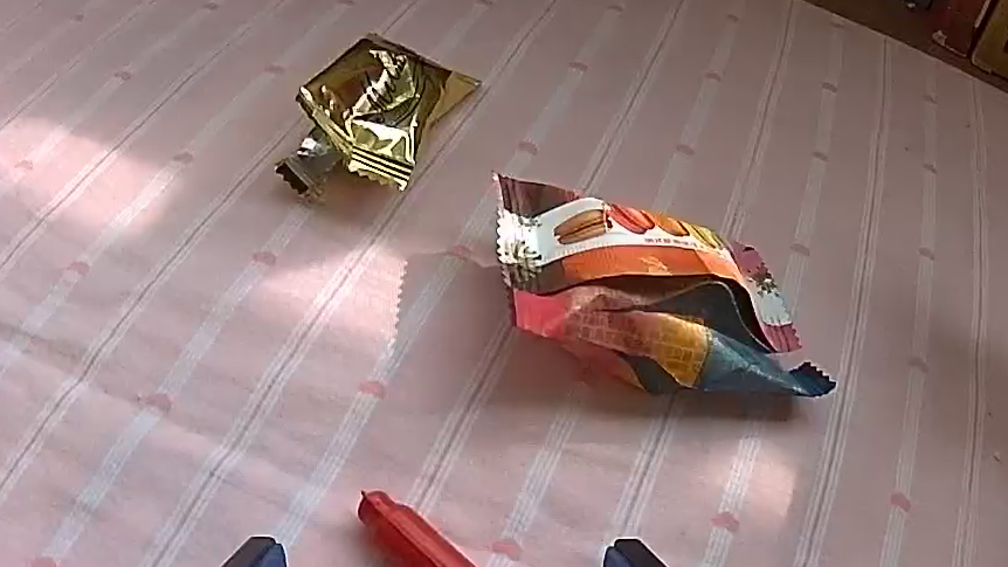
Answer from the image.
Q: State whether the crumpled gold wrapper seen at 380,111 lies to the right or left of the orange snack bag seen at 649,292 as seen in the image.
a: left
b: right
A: a: left
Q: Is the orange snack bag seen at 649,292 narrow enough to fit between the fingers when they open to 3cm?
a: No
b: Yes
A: a: No
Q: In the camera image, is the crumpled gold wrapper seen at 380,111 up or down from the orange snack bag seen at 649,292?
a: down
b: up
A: b: up
